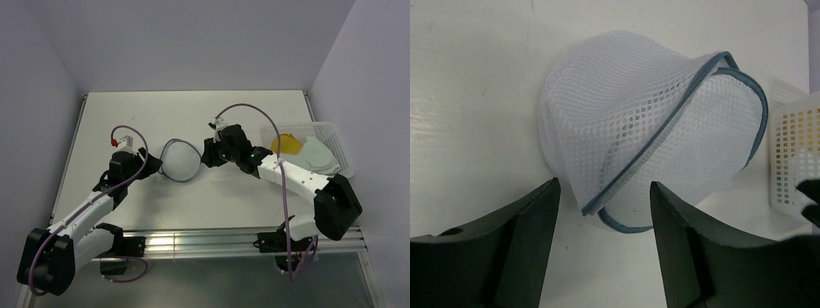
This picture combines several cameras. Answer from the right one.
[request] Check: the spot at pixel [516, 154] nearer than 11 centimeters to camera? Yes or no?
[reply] no
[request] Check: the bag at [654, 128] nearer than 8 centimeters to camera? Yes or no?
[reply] no
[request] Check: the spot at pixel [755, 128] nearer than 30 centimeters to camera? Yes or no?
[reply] yes
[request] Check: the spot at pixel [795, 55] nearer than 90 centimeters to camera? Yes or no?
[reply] yes
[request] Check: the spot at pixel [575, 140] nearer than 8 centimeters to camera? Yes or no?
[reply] no
